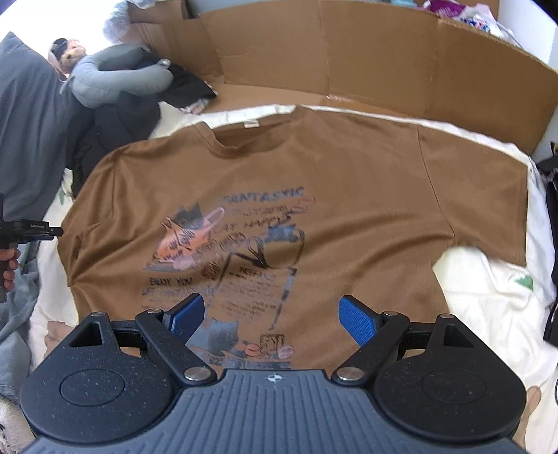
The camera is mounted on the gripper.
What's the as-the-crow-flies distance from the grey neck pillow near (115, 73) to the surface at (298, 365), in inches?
I get 25.5 in.
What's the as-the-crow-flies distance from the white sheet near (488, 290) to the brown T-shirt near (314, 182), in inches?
I get 10.4 in.
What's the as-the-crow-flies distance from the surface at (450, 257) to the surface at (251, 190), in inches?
I get 10.7 in.
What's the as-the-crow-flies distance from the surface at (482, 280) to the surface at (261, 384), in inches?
I get 11.8 in.
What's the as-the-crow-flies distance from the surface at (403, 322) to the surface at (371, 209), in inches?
I get 9.4 in.
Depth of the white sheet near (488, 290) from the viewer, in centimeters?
It's 22.2 cm away.
